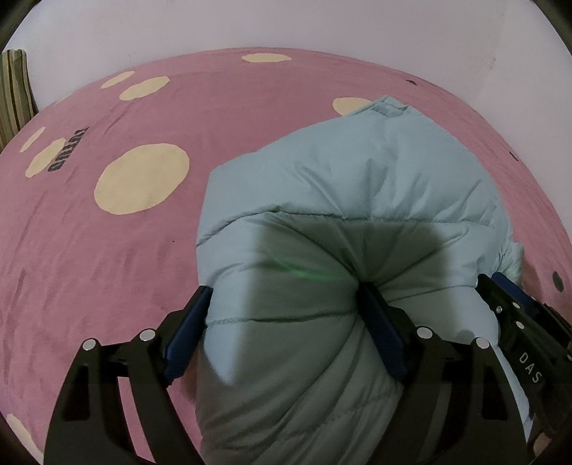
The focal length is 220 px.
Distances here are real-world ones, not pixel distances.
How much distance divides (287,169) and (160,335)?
3.68 inches

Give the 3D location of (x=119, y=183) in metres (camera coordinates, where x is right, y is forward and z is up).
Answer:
(-0.152, 0.158, 0.045)

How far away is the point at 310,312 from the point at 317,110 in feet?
0.804

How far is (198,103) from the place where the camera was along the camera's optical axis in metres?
0.242

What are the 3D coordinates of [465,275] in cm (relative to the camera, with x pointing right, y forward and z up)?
(9.5, 8.8, -2.3)

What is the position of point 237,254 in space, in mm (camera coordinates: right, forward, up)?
(-20, 92, -9)

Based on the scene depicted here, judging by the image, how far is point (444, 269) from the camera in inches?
3.72

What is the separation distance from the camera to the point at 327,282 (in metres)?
0.095

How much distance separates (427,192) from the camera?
10.0cm

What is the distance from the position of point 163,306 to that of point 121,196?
0.110 m

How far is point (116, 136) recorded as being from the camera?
0.201 m

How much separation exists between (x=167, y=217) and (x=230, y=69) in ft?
1.131

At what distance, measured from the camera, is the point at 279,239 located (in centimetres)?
9.2

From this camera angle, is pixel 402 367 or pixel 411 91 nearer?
pixel 402 367

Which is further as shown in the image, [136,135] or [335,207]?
[136,135]

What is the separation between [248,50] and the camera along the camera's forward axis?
41.9 cm

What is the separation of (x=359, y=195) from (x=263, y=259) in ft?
0.171

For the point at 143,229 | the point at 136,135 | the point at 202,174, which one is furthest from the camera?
the point at 136,135

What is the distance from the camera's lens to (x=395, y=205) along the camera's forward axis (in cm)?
9.8

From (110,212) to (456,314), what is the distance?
242 mm

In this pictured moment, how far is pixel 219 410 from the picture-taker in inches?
2.42

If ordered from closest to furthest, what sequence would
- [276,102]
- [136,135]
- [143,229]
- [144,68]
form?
[143,229], [136,135], [276,102], [144,68]

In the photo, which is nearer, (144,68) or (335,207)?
(335,207)
